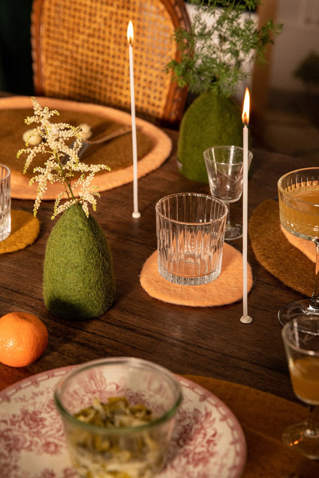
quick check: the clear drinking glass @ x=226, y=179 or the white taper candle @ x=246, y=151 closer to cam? the white taper candle
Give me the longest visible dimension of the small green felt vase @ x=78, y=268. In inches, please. 4.4 in
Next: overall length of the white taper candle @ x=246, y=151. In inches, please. 8.6 in
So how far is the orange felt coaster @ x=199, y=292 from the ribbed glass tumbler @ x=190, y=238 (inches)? 2.3 in
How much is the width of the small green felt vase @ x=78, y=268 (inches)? 2.6 in
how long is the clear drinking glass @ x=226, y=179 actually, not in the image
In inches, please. 4.4 in
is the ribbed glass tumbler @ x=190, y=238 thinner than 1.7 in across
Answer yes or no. no
